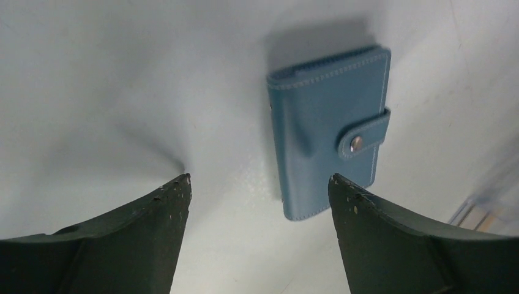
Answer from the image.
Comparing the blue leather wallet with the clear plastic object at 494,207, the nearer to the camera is the blue leather wallet.
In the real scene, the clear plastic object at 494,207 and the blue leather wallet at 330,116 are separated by 0.376 meters, point to point.
